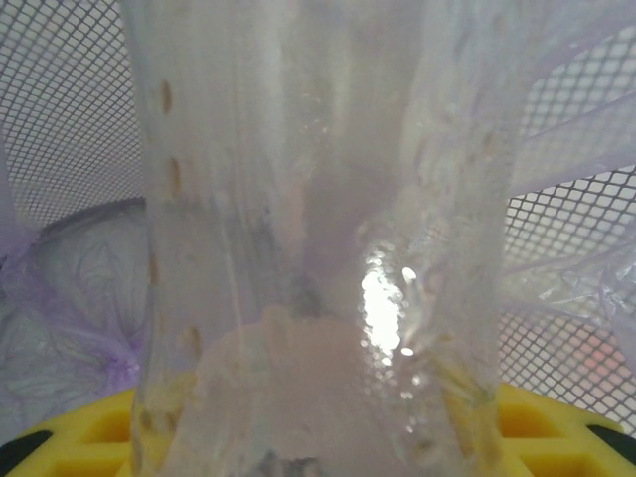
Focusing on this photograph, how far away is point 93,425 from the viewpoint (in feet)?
0.21

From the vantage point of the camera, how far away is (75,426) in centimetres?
6.4

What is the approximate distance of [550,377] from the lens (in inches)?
13.77

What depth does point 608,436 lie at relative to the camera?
59 mm

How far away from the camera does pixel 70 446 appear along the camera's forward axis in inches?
2.30

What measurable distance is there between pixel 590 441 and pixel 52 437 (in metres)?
0.08

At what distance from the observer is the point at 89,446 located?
58mm

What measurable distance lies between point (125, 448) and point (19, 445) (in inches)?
0.64

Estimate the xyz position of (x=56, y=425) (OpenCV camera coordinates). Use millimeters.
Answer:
(-43, 31, 64)

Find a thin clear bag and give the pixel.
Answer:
(329, 199)

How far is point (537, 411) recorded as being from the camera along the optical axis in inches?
2.63

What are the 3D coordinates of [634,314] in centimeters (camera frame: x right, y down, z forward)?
(32.5, 7.5, 38.9)

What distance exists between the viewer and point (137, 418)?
0.232 ft
